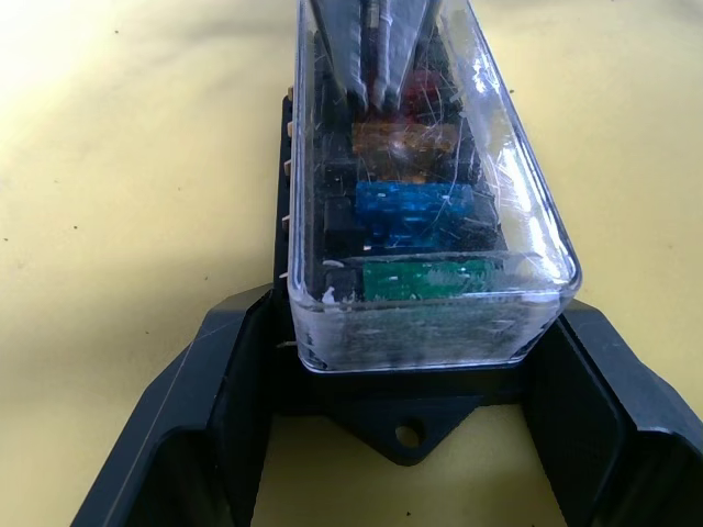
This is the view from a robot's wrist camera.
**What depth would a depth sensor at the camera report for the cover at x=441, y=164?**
0.081m

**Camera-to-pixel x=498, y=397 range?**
0.079m

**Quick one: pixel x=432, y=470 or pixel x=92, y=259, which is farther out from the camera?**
pixel x=92, y=259

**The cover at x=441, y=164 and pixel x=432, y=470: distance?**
0.059m

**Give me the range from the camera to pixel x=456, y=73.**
0.091m

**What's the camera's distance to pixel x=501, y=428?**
0.083m

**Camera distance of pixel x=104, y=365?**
0.094m

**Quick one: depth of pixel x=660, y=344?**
0.094m

